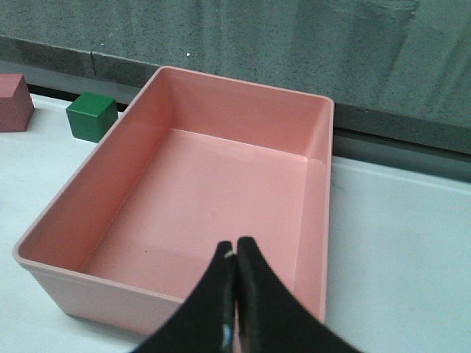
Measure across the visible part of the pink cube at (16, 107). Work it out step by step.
Actual size ≈ 8.2 cm
Edges: (16, 73), (16, 131)
Size in the image = 131 − 73 = 58 px
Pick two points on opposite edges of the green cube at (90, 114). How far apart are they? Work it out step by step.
Actual size ≈ 6.8 cm
Edges: (85, 140), (95, 94)
Size in the image = √((95 − 85)² + (140 − 94)²) = 47 px
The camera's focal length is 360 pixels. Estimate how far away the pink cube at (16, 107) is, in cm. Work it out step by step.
Depth = focal length × actual size ÷ size in the image = 360 × 8.2 ÷ 58 = 50.9 cm
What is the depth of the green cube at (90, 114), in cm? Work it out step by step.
Depth = focal length × actual size ÷ size in the image = 360 × 6.8 ÷ 47 = 52.1 cm
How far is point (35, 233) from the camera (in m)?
0.295
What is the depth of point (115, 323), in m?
0.332
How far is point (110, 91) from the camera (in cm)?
56.6
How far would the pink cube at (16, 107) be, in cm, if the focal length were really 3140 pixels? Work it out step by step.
Depth = focal length × actual size ÷ size in the image = 3140 × 8.2 ÷ 58 = 443.9 cm
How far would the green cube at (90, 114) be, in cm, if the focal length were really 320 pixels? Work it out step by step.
Depth = focal length × actual size ÷ size in the image = 320 × 6.8 ÷ 47 = 46.3 cm
